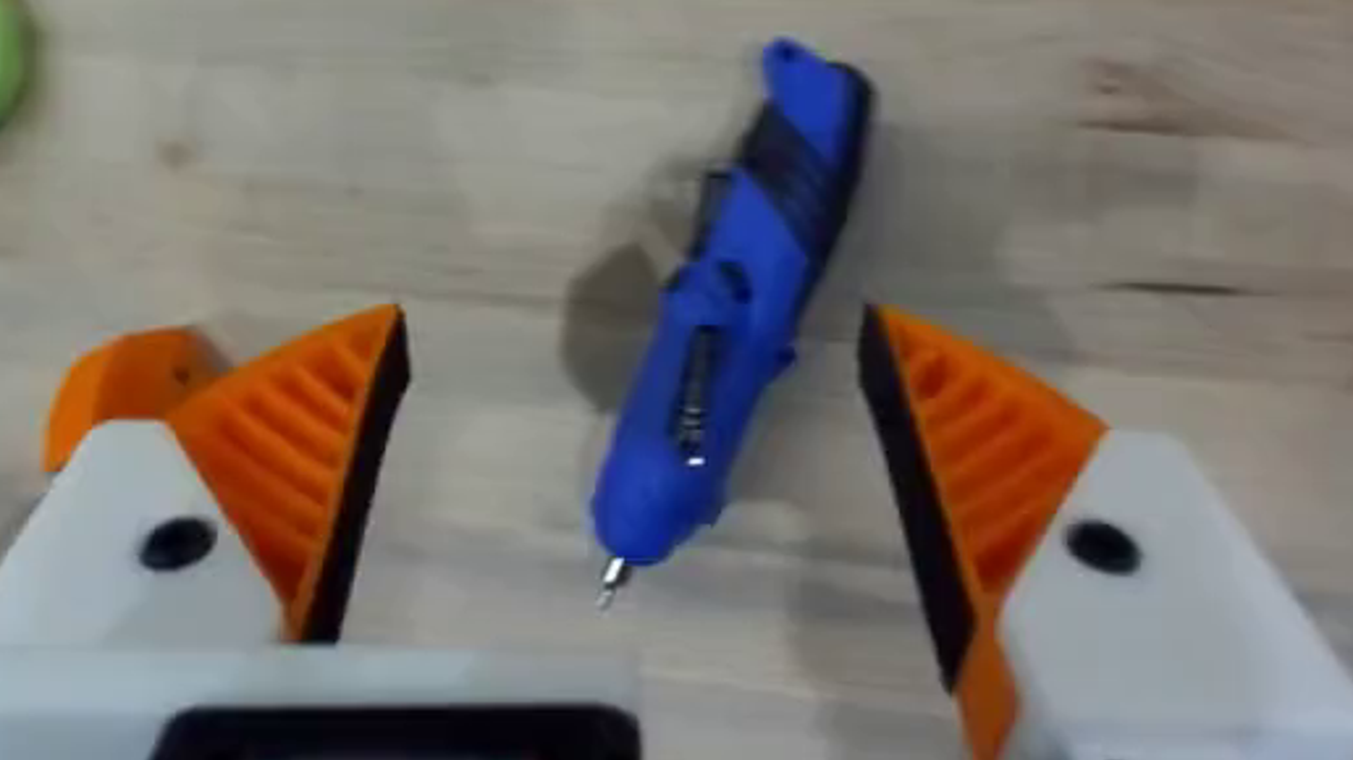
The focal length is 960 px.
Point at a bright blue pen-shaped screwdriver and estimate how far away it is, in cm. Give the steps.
Pixel: (732, 294)
Opposite edges: (635, 568), (826, 60)
Size in pixels = √((826 - 635)² + (568 - 60)²) = 543 px
Actual size ≈ 20.0 cm
Distance from the camera = focal length · actual size / size in pixels = 960 · 20.0 / 543 = 35.4 cm
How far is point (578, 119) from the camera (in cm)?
38.8
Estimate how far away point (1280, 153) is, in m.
0.366
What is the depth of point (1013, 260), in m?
0.377
